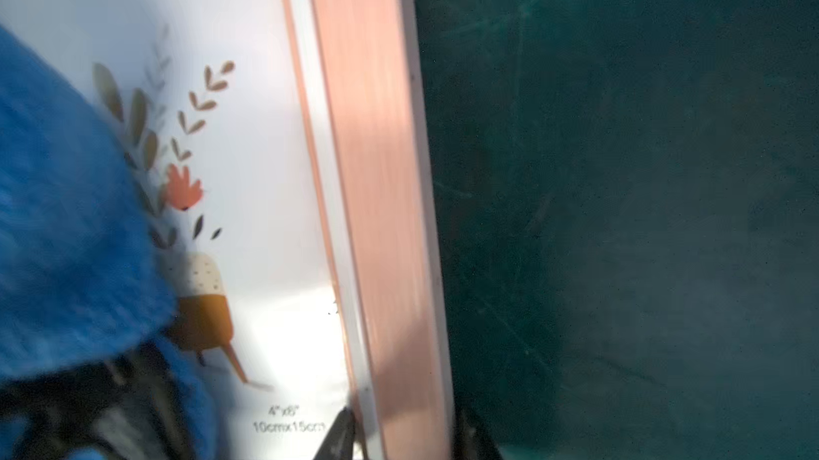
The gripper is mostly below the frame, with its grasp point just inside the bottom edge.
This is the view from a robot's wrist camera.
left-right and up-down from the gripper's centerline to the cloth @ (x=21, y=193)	6.5cm to the left, 7.1cm up
